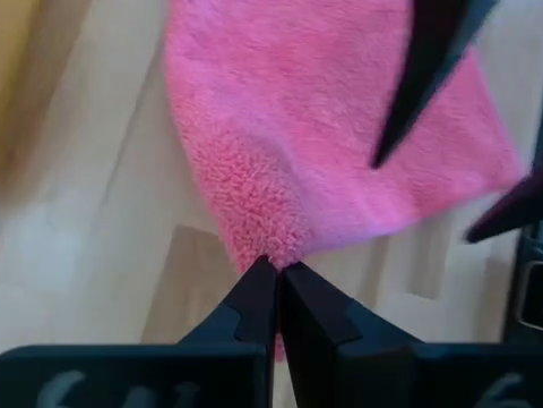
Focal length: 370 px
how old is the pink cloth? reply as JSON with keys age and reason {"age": null, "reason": "can't tell the cloth's age from a photo"}
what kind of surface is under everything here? It's a light wood surface with visible grain and plank joints.
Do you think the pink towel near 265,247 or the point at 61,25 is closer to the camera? pink towel near 265,247
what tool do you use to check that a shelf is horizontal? a spirit level
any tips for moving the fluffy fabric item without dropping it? Pinch a good fold of it firmly and lift slowly so it doesn't slip out.
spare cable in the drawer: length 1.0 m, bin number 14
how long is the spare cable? The spare cable is 1.0 m long.
